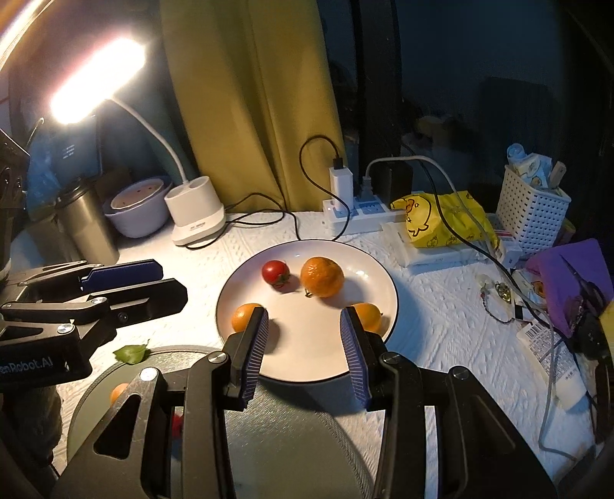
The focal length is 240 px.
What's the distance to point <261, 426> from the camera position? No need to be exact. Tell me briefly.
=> The image puts point <261, 426> at a depth of 15 centimetres.
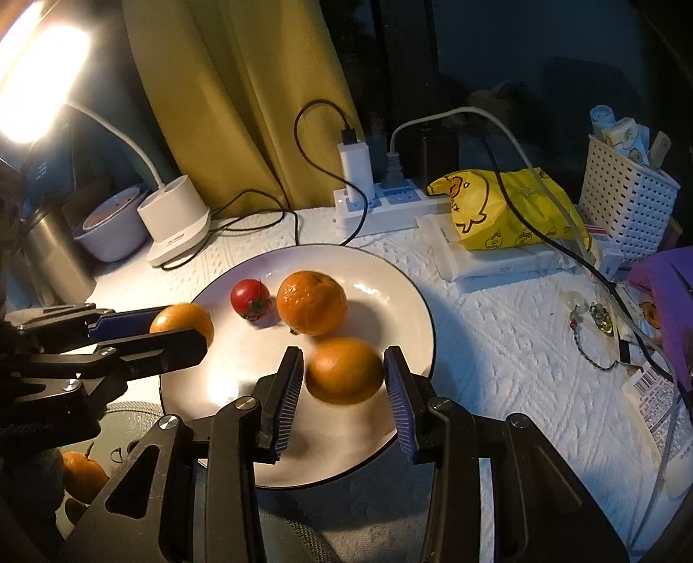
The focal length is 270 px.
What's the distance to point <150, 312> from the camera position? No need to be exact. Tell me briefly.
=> The image puts point <150, 312> at a depth of 12 centimetres.
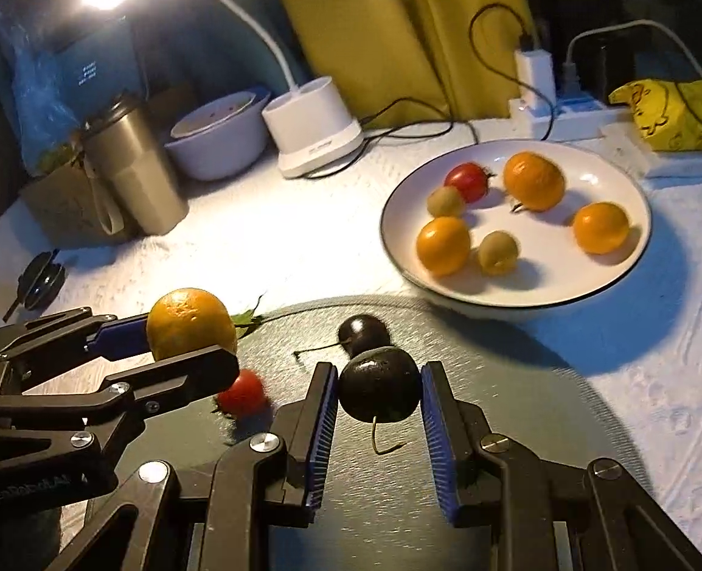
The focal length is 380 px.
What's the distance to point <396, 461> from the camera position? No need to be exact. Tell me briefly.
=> The image puts point <396, 461> at a depth of 16 centimetres.
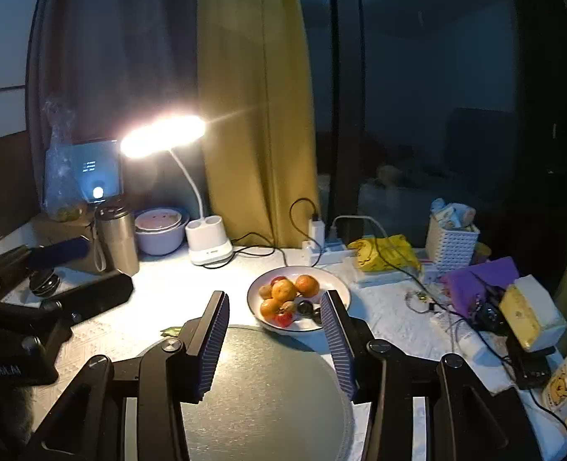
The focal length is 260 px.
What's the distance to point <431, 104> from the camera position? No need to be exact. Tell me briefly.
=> The image puts point <431, 104> at a depth of 53 centimetres.
